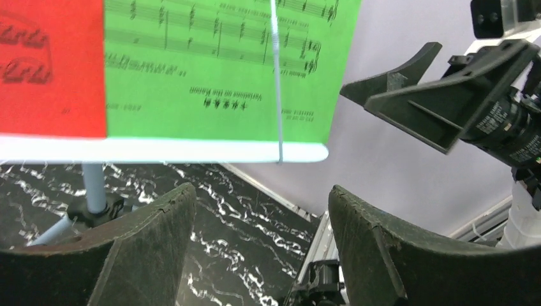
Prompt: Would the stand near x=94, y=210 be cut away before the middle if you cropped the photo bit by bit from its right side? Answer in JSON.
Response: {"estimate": "no"}

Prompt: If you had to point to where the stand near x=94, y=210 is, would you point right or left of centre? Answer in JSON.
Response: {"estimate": "left"}

